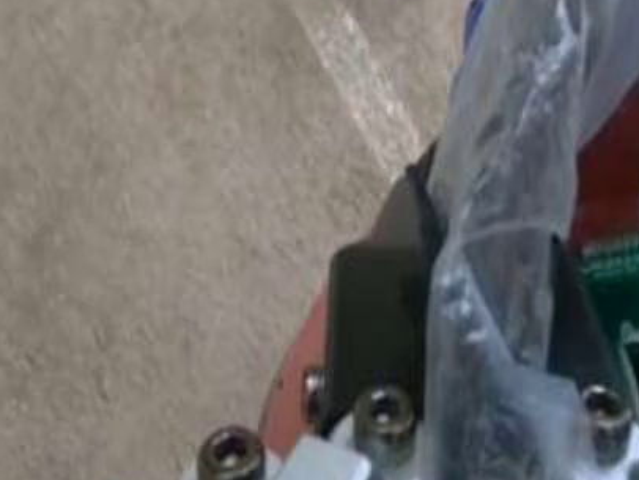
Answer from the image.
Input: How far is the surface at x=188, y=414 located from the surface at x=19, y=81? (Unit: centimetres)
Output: ~16.3 centimetres
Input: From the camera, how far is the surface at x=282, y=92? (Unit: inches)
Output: ~19.7 inches
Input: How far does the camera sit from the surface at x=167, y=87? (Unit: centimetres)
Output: ~46.3 centimetres
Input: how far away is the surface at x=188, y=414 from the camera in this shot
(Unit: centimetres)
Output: ~43.0 centimetres
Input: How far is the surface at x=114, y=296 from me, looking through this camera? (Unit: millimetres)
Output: ~423 millimetres
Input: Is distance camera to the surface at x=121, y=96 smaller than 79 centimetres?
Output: yes
